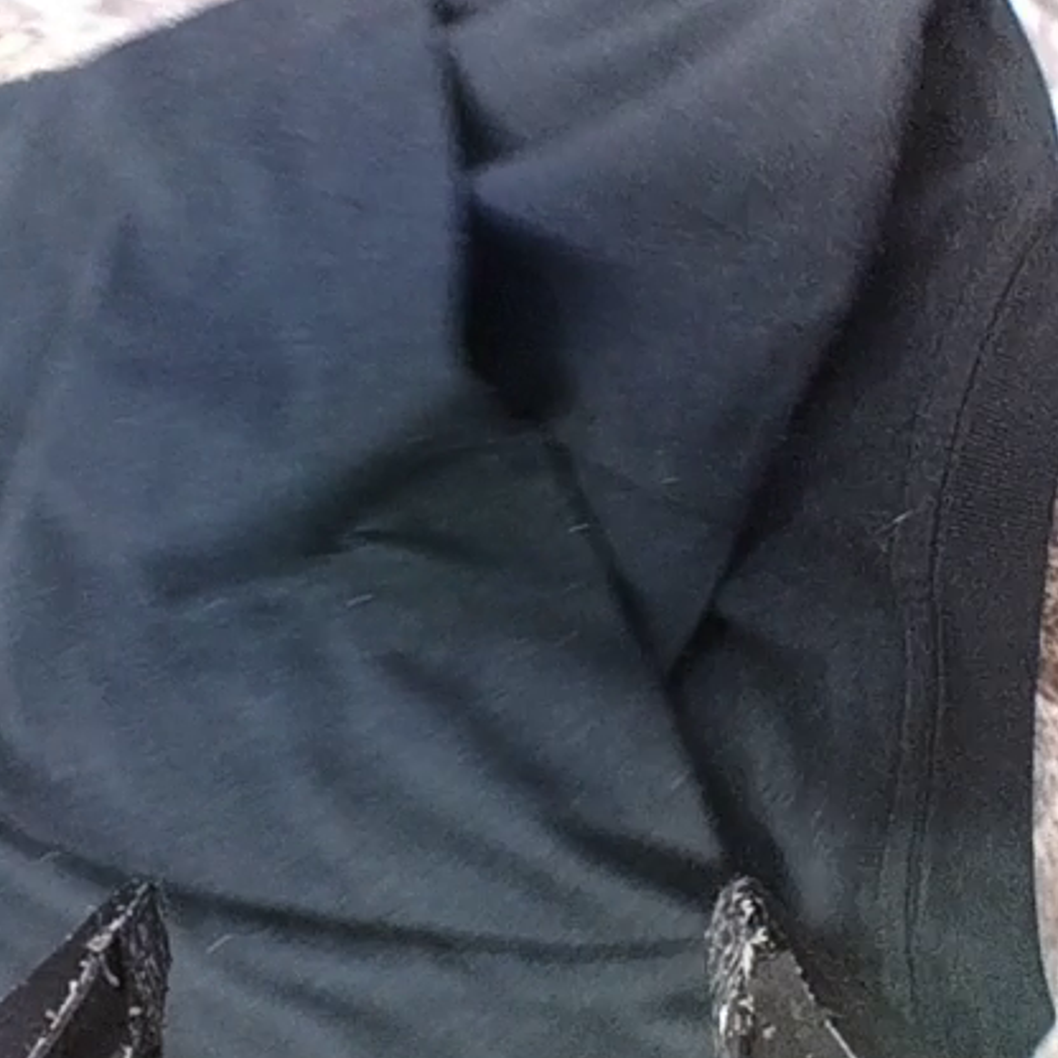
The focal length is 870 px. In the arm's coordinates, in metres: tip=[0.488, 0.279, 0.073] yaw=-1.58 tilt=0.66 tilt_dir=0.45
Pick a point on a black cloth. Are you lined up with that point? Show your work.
Black cloth: at (398, 461)
Where the gripper would land if lowered straight down: (526, 840)
Offset right in the picture ≈ -0.020 m
Offset up in the picture ≈ 0.063 m
Picture right, in the arm's axes = (cos(yaw), sin(yaw)) = (cos(-1.58), sin(-1.58)) = (-0.009, -1.000)
Picture up, in the arm's axes = (-sin(yaw), cos(yaw)) = (1.000, -0.009)
Move = offset right × picture right + offset up × picture up = -0.020 × (-0.009, -1.000) + 0.063 × (1.000, -0.009) = (0.063, 0.019) m
Goal = tip + move = (0.488, 0.279) + (0.063, 0.019) = (0.551, 0.298) m
Length of the move = √(0.063² + 0.019²) = 0.066 m
Lined up (within 0.02 m)? 0.066 ≥ 0.02, so no
